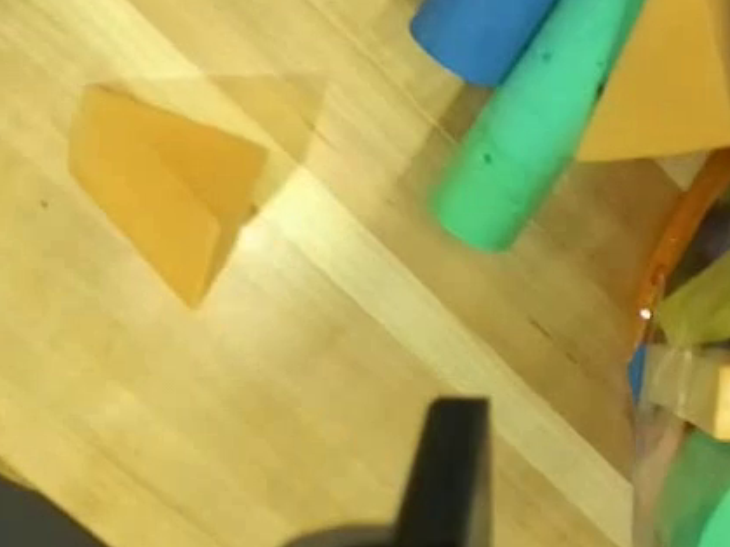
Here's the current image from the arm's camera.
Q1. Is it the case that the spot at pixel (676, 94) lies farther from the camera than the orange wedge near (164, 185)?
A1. No

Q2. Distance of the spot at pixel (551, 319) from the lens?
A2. 52.0 cm from the camera.

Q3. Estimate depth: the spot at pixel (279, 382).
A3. Its depth is about 55.6 cm.

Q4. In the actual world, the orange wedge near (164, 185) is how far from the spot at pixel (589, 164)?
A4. About 15.6 cm, straight-line.

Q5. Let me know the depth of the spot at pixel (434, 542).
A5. Looks like 12.2 cm.

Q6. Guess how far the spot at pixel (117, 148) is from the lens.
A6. 49.6 cm from the camera.

